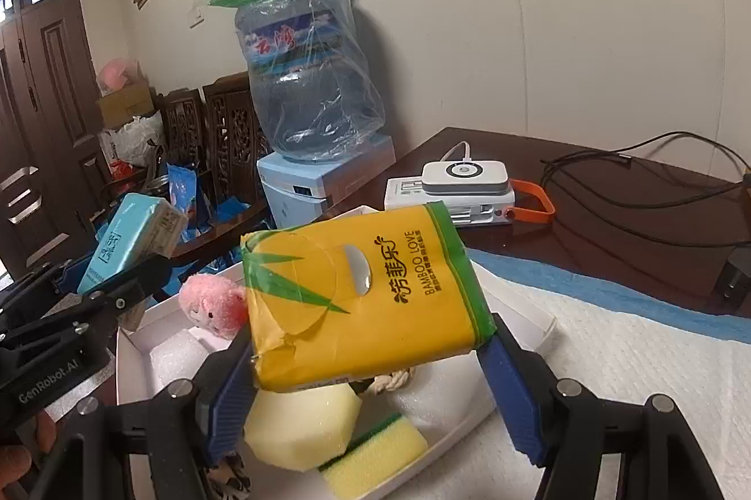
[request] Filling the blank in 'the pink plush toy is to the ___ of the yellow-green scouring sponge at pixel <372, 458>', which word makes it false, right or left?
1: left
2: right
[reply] 2
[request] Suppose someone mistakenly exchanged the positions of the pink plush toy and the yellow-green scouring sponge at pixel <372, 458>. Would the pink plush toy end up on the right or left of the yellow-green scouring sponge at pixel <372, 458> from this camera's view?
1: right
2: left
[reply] 1
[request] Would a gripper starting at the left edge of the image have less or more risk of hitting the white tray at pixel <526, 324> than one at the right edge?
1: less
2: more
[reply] 1
